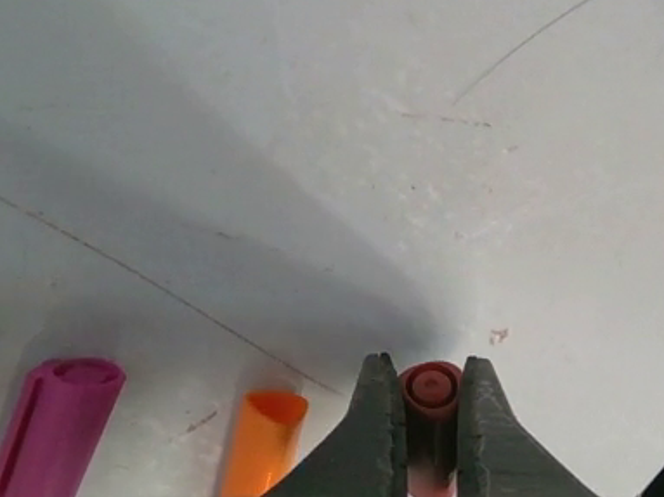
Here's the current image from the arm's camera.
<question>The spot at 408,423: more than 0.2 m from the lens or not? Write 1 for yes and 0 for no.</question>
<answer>0</answer>
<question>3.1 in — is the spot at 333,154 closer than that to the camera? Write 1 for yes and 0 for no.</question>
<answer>0</answer>
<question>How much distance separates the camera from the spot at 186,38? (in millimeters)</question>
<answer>Roughly 123 mm.</answer>
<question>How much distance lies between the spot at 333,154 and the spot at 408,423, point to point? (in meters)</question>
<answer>approx 0.05 m</answer>
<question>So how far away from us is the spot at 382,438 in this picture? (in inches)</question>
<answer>4 in.</answer>
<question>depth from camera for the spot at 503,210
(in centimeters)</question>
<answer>Roughly 15 cm from the viewpoint.</answer>
